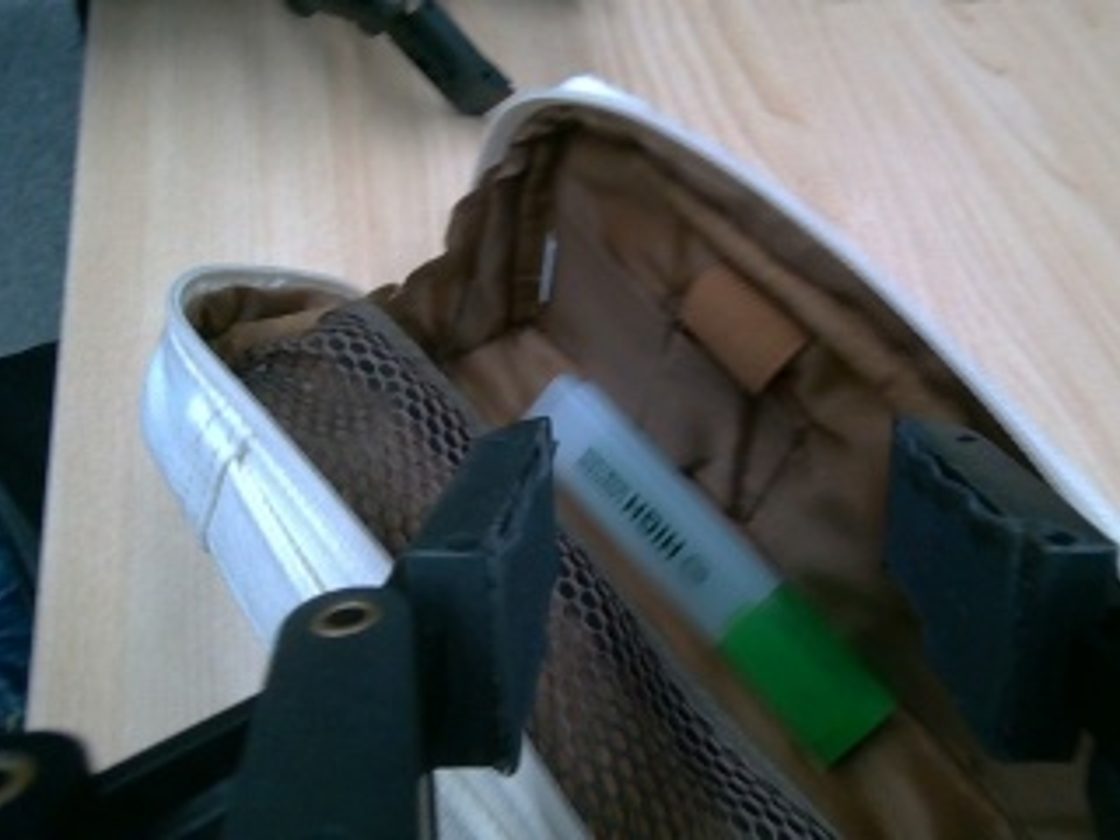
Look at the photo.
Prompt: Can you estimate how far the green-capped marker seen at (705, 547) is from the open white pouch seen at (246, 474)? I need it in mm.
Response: They're about 107 millimeters apart.

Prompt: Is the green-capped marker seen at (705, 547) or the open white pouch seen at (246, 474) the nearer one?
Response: The open white pouch is closer to the camera.

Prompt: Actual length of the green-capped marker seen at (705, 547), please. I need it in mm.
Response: 123 millimeters end to end.

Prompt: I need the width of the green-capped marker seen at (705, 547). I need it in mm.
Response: Something like 23 millimeters.

